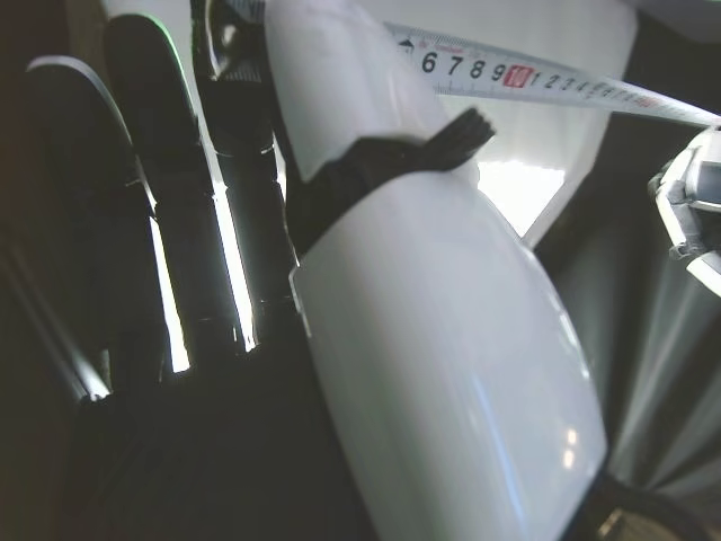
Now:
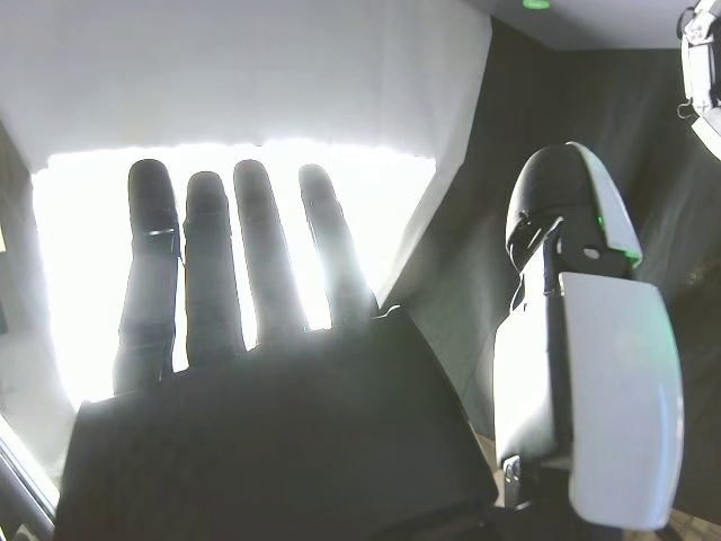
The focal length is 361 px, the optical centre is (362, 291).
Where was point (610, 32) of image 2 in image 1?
out of view
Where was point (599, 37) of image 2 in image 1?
out of view
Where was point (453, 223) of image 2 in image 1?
[568, 236]
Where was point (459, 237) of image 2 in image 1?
[572, 250]
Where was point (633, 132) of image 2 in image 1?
out of view
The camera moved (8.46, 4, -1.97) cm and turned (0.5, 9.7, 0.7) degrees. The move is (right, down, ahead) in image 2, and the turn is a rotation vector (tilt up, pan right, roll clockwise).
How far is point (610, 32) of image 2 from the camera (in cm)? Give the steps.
Same point in image 1: out of view, so can't triangulate
Estimated depth ≈ 52.3 cm
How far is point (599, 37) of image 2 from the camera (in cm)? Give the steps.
Same point in image 1: out of view, so can't triangulate
Estimated depth ≈ 55.0 cm
